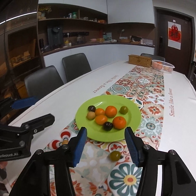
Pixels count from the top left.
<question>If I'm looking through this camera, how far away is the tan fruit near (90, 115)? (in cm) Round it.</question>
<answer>29 centimeters</answer>
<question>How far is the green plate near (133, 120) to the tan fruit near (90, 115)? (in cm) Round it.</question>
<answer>13 centimeters</answer>
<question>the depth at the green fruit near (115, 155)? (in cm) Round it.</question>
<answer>18 centimeters</answer>
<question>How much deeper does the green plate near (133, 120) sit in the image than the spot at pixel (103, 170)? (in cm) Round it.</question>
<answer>10 centimeters</answer>
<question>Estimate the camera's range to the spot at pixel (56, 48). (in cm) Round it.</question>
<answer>119 centimeters</answer>
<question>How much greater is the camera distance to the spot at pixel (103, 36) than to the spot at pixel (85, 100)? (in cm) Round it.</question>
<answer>161 centimeters</answer>
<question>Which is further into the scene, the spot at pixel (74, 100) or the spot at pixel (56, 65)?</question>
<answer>the spot at pixel (56, 65)</answer>
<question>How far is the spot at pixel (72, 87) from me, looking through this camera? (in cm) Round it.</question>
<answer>55 centimeters</answer>
